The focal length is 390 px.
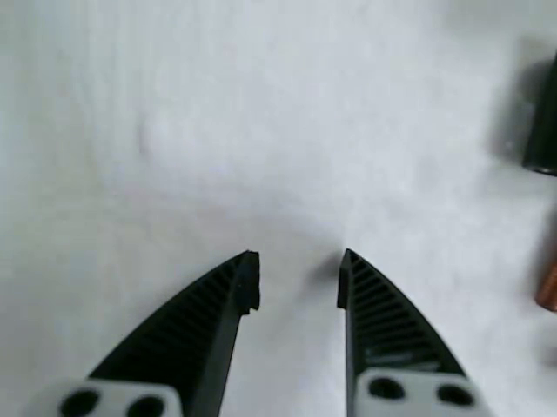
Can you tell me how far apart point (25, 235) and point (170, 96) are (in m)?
0.077

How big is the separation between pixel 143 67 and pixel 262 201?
0.066m

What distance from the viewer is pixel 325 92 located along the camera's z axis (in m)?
0.138

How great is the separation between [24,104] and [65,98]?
0.017 metres

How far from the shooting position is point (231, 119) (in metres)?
0.142

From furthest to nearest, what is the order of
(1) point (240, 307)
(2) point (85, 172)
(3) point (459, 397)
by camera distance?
(2) point (85, 172) > (1) point (240, 307) > (3) point (459, 397)

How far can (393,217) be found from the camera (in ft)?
0.451

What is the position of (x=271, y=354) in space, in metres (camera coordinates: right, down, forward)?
(-0.002, 0.052, 0.143)

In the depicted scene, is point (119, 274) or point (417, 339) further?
point (119, 274)

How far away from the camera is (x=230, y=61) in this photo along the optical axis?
0.141m

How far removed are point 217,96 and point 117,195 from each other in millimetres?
52

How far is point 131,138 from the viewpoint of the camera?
14.6cm

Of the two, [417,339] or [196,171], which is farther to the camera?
[196,171]

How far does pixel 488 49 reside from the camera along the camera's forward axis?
131 millimetres

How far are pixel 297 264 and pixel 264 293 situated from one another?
0.052 ft

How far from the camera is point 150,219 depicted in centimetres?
14.6

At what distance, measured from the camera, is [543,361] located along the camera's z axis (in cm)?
13.4

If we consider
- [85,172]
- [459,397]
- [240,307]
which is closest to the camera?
[459,397]

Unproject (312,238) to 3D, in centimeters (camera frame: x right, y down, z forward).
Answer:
(1.2, 1.0, 14.1)

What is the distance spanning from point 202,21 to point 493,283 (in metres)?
0.137

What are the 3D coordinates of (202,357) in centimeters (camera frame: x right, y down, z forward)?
(-1.6, 3.1, 8.4)

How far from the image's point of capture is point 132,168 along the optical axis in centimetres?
14.6

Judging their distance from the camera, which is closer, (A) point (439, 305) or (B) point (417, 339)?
(B) point (417, 339)
